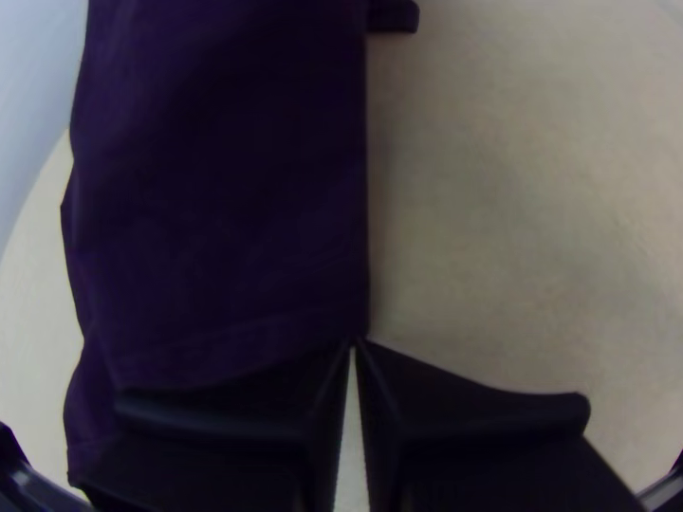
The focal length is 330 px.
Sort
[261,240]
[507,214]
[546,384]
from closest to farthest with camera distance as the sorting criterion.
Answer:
1. [546,384]
2. [507,214]
3. [261,240]

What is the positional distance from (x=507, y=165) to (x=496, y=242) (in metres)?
0.039

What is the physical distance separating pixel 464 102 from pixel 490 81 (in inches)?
0.99

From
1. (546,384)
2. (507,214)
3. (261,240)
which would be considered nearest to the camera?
(546,384)

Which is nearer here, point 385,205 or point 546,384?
point 546,384

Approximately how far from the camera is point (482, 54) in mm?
154

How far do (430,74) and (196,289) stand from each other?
169 mm

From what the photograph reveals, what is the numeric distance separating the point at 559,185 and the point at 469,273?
0.064 metres

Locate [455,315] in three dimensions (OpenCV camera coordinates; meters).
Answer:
(0.046, 0.024, 0.126)

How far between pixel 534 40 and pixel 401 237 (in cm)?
16.4

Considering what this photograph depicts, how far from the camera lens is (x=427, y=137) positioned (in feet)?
0.486

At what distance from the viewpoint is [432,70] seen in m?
0.158

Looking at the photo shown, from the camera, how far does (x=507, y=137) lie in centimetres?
13.8

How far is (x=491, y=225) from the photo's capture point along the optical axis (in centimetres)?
13.1

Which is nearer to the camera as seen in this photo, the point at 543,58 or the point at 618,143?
the point at 618,143

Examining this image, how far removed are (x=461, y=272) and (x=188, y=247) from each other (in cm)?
13.0

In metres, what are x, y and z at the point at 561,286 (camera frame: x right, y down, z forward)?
(0.094, 0.013, 0.117)

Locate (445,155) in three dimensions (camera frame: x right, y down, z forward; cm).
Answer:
(4.9, -4.8, 14.4)

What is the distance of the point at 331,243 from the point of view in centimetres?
14.6

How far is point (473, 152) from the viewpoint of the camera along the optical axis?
0.141m

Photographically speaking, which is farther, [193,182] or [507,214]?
[193,182]

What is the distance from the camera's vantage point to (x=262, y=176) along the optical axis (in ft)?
0.495

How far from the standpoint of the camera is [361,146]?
152 millimetres
